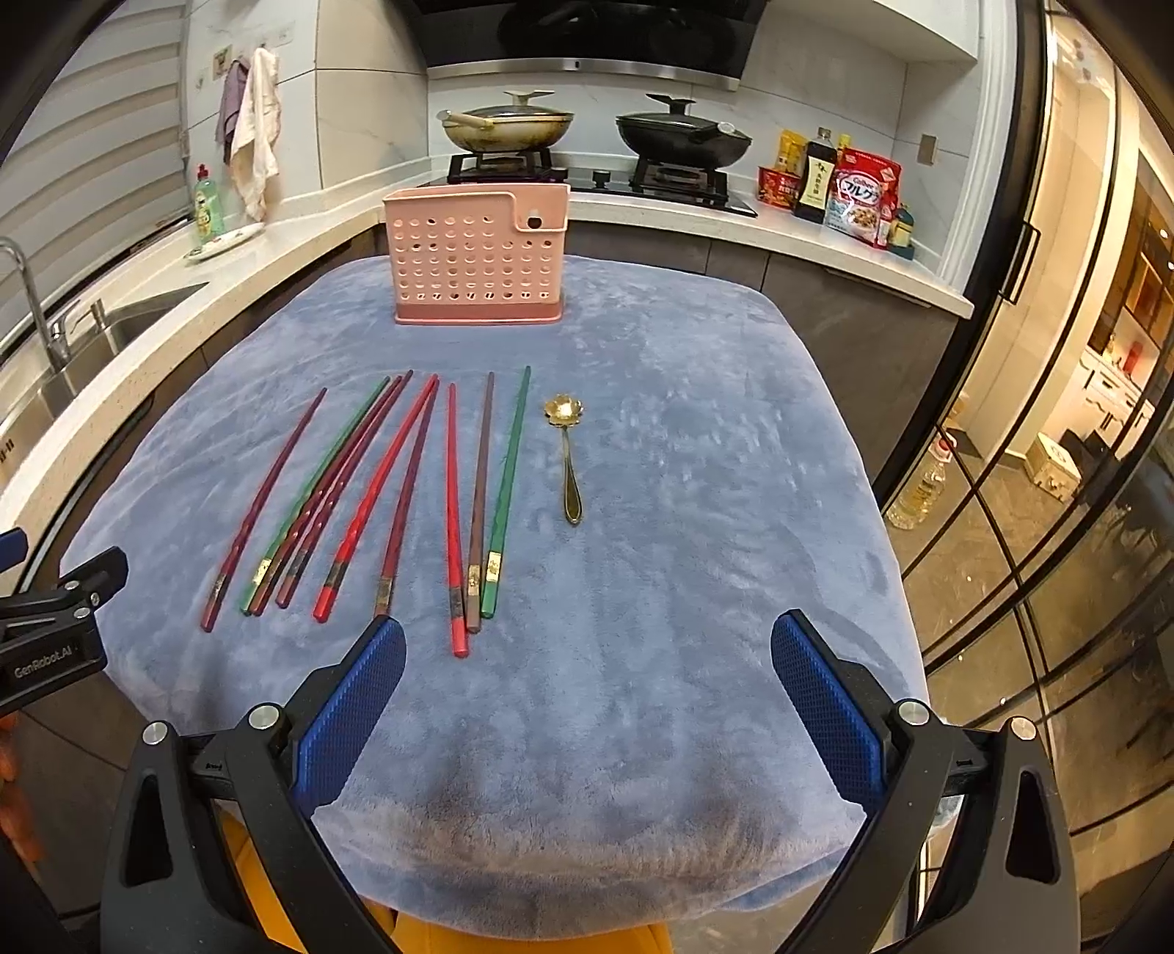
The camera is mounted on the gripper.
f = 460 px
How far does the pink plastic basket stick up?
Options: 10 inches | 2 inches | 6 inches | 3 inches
6 inches
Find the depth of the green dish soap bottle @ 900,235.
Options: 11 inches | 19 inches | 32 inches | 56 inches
32 inches
